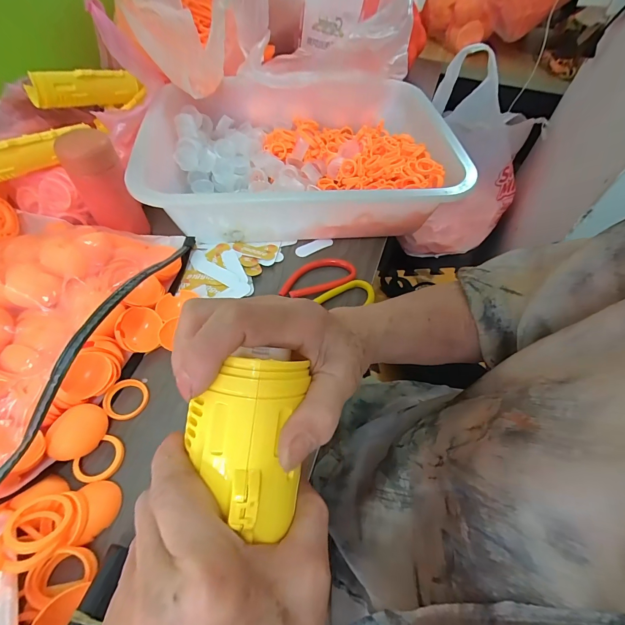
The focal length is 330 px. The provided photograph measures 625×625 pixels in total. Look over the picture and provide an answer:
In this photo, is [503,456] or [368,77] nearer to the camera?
[503,456]

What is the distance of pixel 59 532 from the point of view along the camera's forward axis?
0.216 meters

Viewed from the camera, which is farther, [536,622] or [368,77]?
[368,77]

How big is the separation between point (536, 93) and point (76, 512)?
1068 mm

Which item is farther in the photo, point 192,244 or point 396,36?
point 396,36

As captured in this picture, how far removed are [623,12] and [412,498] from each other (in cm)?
85.4

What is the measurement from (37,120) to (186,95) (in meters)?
0.193

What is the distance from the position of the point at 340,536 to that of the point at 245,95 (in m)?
0.580

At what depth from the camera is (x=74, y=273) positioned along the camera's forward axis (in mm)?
313

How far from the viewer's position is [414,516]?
0.247 meters

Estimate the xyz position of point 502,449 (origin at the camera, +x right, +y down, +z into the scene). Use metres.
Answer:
(0.105, 0.076, 0.184)

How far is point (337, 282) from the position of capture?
37.0 cm

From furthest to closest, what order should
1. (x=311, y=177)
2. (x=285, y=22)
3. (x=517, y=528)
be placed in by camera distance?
(x=285, y=22) → (x=311, y=177) → (x=517, y=528)

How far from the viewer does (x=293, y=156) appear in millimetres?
485

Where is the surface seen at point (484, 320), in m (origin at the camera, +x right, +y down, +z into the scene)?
(0.144, 0.007, 0.277)

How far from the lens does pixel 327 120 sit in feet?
1.721

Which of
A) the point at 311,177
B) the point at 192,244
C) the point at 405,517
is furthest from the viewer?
the point at 311,177

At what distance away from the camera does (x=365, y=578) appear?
238mm

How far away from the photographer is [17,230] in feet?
1.257

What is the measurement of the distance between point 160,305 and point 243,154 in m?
0.267

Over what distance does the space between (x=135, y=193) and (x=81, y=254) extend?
7.7 centimetres

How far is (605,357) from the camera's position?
182 millimetres

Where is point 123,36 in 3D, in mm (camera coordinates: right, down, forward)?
(-254, -370, 444)
